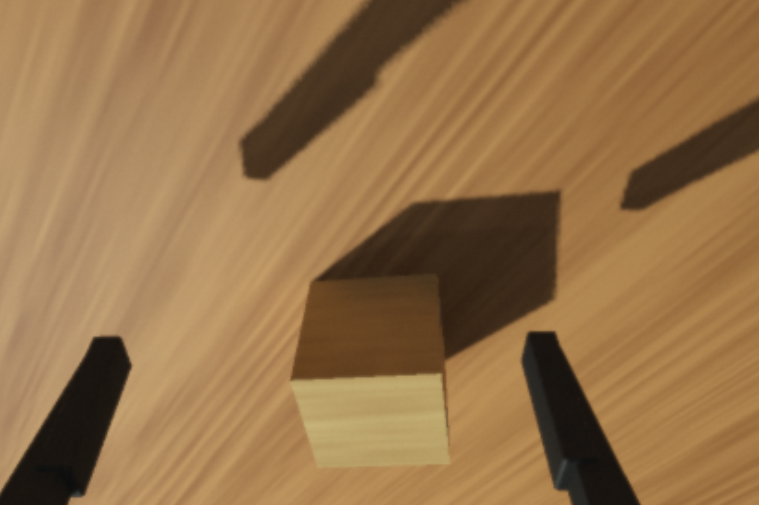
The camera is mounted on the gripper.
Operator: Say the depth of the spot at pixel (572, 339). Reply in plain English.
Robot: From where the picture was taken, the spot at pixel (572, 339) is about 18.5 cm away.
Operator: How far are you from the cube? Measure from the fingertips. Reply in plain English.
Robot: Straight-line range from the fingertips to the cube: 1.3 cm.
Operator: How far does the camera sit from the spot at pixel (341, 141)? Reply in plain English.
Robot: The z-distance from the camera to the spot at pixel (341, 141) is 15.0 cm.
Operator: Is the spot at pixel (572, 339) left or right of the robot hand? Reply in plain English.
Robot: Relative to the end effector, the spot at pixel (572, 339) falls on the right.
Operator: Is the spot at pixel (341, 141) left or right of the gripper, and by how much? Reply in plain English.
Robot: To be in line with the spot at pixel (341, 141), the fingertips should slide 0.4 cm to the right.
